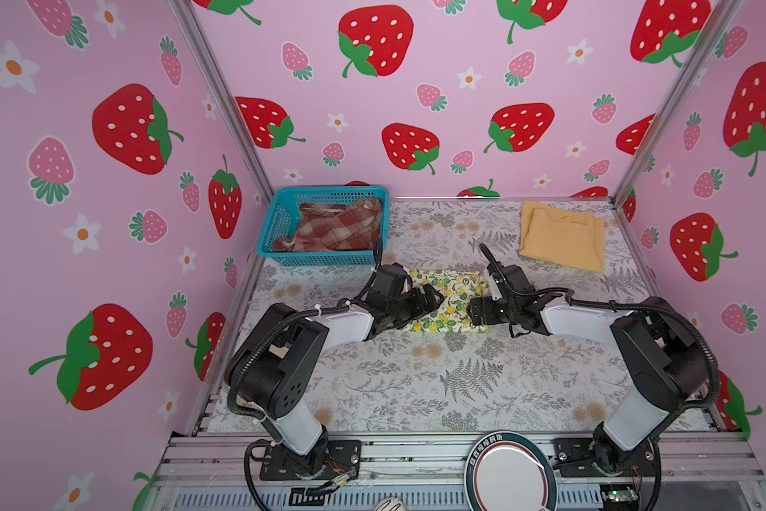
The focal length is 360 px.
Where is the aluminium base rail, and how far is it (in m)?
(708, 473), 0.740 m
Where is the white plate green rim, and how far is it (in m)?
(505, 470), 0.740 m
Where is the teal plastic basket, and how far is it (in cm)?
(283, 211), 113.4 cm
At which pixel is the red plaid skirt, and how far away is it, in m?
(352, 226), 1.107 m
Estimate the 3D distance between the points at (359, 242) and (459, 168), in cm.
40.5
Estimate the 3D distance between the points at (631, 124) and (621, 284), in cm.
46.7
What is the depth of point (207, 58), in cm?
87.3
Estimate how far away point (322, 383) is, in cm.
85.9
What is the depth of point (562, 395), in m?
0.84
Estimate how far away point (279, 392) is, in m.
0.46
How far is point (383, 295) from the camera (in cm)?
75.2
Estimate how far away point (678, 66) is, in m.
0.93
